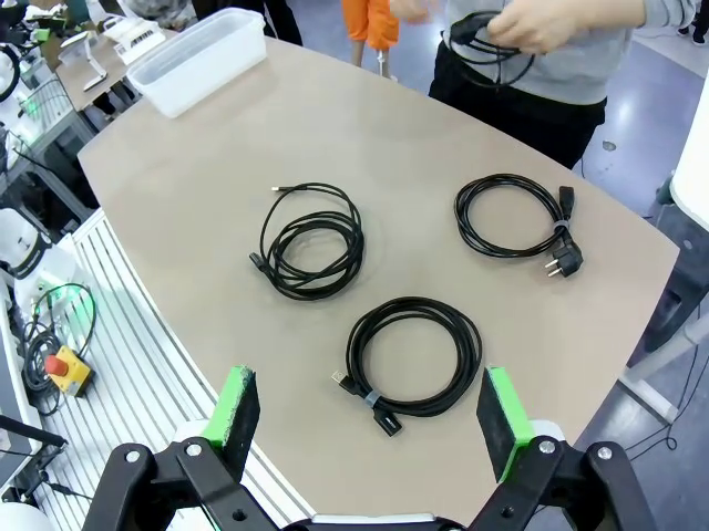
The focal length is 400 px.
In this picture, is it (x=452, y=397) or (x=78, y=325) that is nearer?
(x=452, y=397)

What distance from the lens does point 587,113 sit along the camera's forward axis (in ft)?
2.343

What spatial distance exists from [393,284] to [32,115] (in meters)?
2.238

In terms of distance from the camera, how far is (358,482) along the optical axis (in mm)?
403

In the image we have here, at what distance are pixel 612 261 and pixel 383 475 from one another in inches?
16.06

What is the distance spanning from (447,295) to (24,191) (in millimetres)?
2491

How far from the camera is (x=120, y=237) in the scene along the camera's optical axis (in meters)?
0.657

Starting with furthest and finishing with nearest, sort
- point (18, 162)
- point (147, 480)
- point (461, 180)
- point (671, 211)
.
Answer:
point (18, 162)
point (671, 211)
point (461, 180)
point (147, 480)

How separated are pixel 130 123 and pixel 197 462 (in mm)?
1032

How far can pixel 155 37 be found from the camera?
4.995 ft

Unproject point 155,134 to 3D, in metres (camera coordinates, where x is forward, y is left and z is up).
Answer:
(0.801, 0.462, 0.322)

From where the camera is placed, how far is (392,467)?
40.6 cm

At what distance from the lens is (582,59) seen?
572mm

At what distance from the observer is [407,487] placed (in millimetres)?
392

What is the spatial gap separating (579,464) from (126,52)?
2.161 meters

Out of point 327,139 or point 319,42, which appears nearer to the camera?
point 327,139

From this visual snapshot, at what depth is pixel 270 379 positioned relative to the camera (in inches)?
18.86

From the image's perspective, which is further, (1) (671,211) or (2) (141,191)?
(1) (671,211)

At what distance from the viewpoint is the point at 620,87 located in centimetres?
191.6

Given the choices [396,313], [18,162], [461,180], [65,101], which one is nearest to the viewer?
[396,313]

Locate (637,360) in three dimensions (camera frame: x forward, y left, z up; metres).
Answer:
(1.224, -1.050, -0.320)

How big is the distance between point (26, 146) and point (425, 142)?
5.832 ft

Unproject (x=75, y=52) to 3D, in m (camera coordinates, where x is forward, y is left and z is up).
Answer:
(1.743, 1.723, 1.362)
